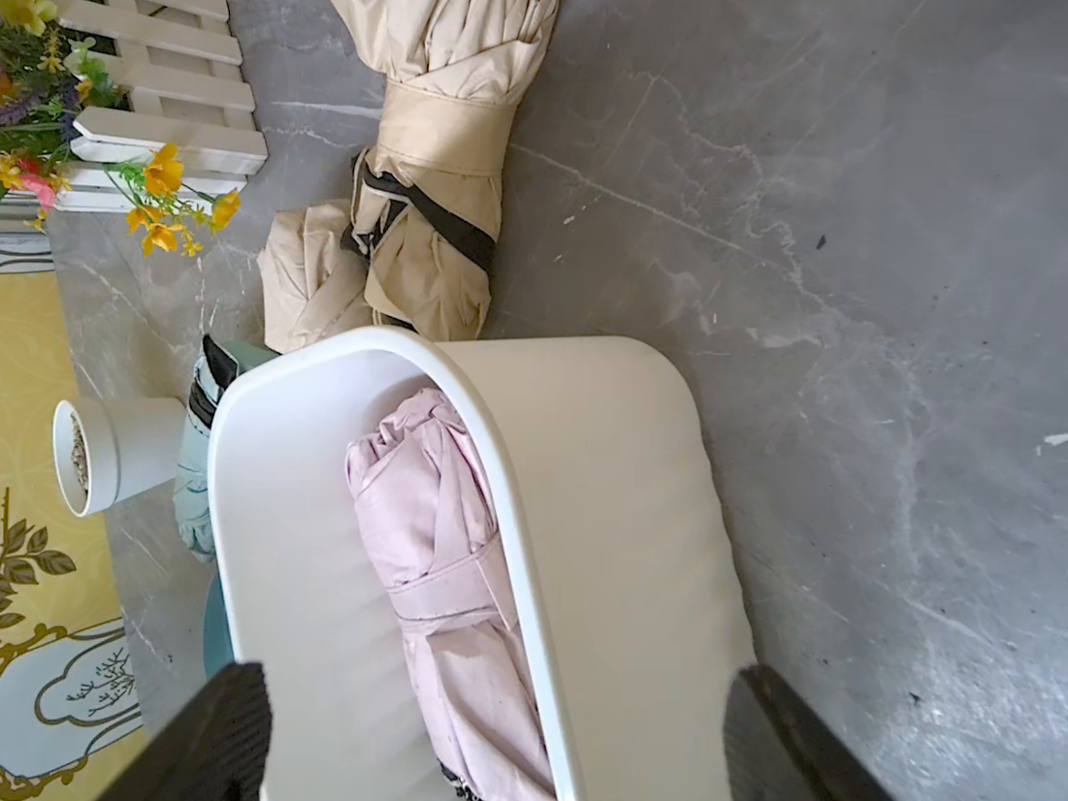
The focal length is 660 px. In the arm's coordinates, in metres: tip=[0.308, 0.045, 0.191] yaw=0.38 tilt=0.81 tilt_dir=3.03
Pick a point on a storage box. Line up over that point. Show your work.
Storage box: pixel (623, 500)
Where the gripper would land: (850, 439)
Offset right in the image: about -0.040 m
Offset up in the image: about -0.009 m
Image right, in the arm's axes = (cos(yaw), sin(yaw)) = (cos(0.38), sin(0.38)) = (0.929, 0.371)
Image up, in the arm's axes = (-sin(yaw), cos(yaw)) = (-0.371, 0.929)
Move = offset right * image right + offset up * image up = -0.040 * (0.929, 0.371) + (-0.009) * (-0.371, 0.929) = (-0.034, -0.023) m
New position = tip + move = (0.308, 0.045) + (-0.034, -0.023) = (0.274, 0.022) m
Distance to move = sqrt((-0.034)^2 + (-0.023)^2) = 0.041 m
Lined up before the move (within 0.02 m)? 0.041 >= 0.02, so no
